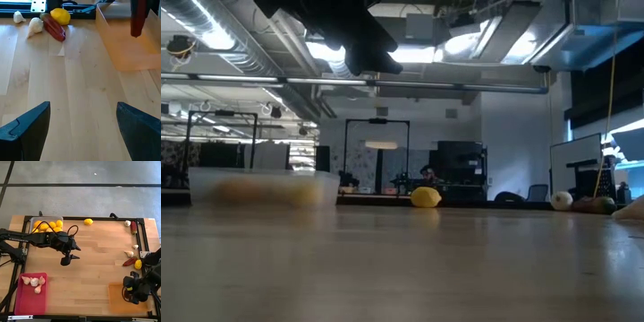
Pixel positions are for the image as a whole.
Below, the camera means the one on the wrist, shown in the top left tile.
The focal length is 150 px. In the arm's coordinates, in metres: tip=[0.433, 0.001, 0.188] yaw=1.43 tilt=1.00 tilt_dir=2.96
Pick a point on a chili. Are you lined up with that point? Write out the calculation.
Chili: at (138, 18)
Spot straight below the gripper: (71, 156)
Gap right in the image ≈ 0.155 m
Gap up in the image ≈ 0.279 m
Image right, in the arm's axes = (cos(yaw), sin(yaw)) = (cos(1.43), sin(1.43)) = (0.140, 0.990)
Image up, in the arm's axes = (-sin(yaw), cos(yaw)) = (-0.990, 0.140)
Move = gap right * image right + gap up * image up = 0.155 * (0.140, 0.990) + 0.279 * (-0.990, 0.140) = (-0.255, 0.193) m
New position = tip + move = (0.433, 0.001) + (-0.255, 0.193) = (0.178, 0.194) m
Length of the move = sqrt((-0.255)^2 + 0.193^2) = 0.320 m
Lined up (within 0.02 m)? 0.320 >= 0.02, so no
